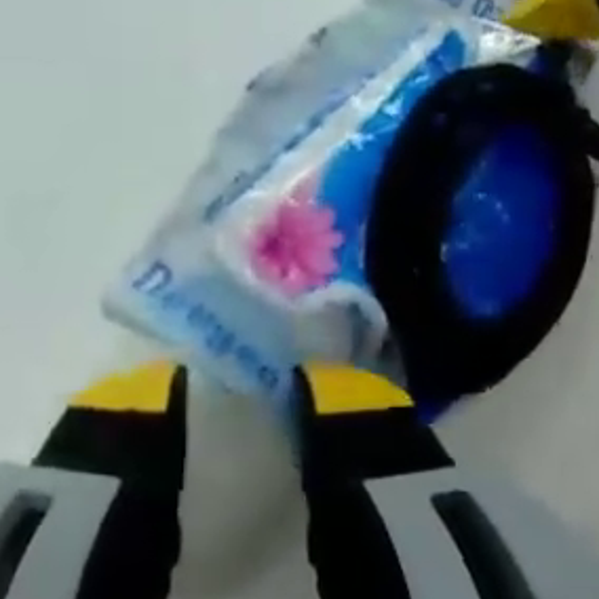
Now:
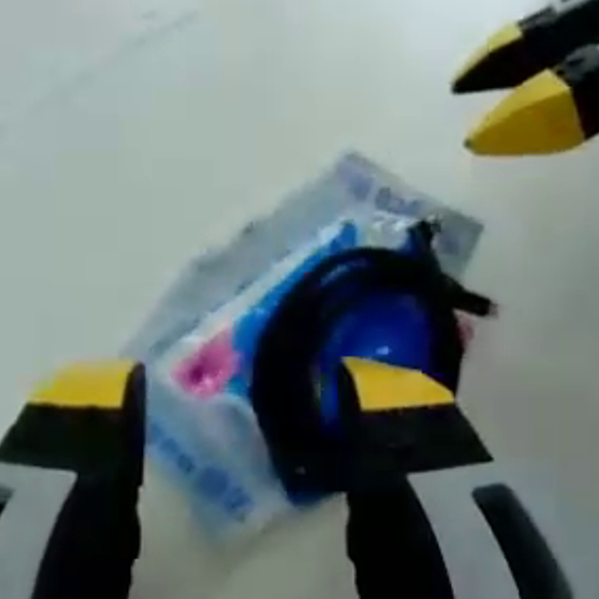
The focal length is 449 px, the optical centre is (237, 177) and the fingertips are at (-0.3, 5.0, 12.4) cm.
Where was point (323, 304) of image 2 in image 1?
[457, 137]
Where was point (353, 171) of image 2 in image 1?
out of view
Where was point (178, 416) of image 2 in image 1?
[253, 315]
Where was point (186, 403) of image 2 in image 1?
[263, 296]
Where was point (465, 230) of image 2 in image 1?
[580, 60]
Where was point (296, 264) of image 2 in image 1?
[393, 84]
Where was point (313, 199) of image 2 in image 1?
[396, 2]
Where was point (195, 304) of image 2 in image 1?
[261, 143]
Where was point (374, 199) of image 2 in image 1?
[471, 7]
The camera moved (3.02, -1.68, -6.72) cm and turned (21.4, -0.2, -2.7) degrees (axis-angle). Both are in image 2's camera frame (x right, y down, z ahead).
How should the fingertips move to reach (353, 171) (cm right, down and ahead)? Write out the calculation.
Same point in image 1: out of view, so can't triangulate
Depth by eye ≈ 27.5 cm
Right of the camera ≈ 7.3 cm
Down from the camera ≈ -0.4 cm
From the fingertips = (right, down, depth) − fingertips = (7.3, -0.4, 27.5) − (-0.3, 5.0, 12.4) = (7.6, -5.4, 15.1) cm
Between the fingers? no
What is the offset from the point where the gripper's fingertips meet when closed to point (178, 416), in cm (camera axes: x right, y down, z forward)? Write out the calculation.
Same point in image 1: (253, 315)
Lens distortion: too large to triangulate
Depth by eye ≈ 18.2 cm
Right of the camera ≈ -2.7 cm
Down from the camera ≈ 10.8 cm
From the fingertips = (right, down, depth) − fingertips = (-2.7, 10.8, 18.2) − (-0.3, 5.0, 12.4) = (-2.4, 5.8, 5.8) cm
Between the fingers? no
